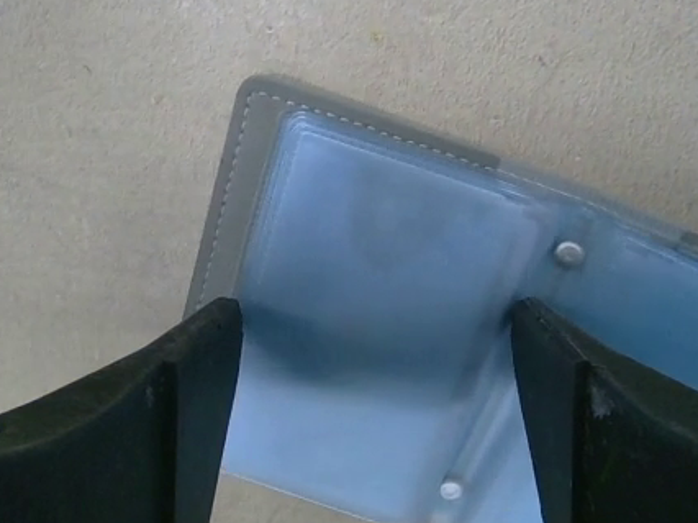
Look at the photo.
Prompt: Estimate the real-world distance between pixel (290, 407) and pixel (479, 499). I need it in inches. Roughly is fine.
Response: I get 2 in.

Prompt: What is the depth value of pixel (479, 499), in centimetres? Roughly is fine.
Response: Close to 17 cm.

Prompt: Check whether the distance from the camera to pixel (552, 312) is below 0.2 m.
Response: yes

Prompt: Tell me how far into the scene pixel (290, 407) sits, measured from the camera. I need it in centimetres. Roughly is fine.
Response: It's roughly 17 cm from the lens.

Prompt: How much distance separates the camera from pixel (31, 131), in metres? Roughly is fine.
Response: Somewhere near 0.16 m.

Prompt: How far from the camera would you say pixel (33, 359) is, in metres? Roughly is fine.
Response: Its depth is about 0.18 m.

